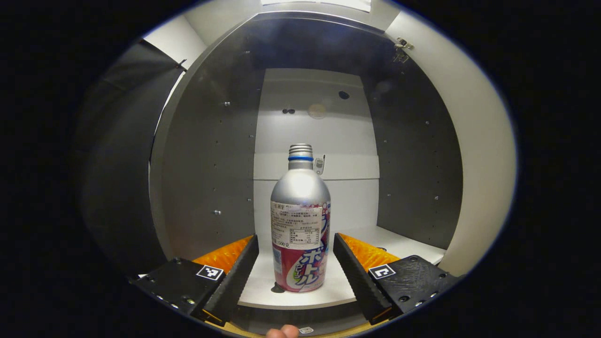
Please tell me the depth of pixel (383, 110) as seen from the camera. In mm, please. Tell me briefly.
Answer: Roughly 338 millimetres.
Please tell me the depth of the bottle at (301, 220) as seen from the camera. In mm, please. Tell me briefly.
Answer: Roughly 122 millimetres.
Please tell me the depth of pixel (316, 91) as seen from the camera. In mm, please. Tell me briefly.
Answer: Roughly 404 millimetres.
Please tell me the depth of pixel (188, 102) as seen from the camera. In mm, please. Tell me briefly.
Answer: Roughly 99 millimetres.
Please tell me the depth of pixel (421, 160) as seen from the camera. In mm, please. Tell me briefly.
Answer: Roughly 222 millimetres.
